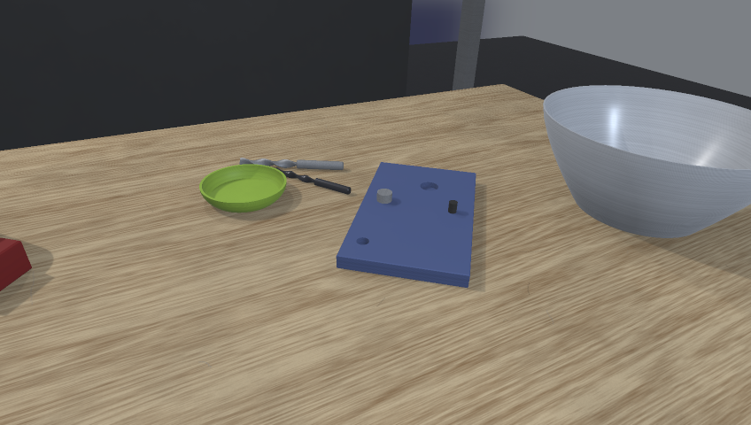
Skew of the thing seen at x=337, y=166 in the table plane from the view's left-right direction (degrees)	1
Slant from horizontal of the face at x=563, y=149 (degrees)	66
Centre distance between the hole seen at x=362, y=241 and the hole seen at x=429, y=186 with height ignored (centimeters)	9.0
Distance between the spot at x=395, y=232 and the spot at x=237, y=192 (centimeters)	13.0
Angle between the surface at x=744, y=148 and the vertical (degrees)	26
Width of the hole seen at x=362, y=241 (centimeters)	0.8
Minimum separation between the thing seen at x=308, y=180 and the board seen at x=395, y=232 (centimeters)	1.4
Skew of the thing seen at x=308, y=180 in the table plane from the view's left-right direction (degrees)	27
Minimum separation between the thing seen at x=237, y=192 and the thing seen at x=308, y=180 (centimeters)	1.0
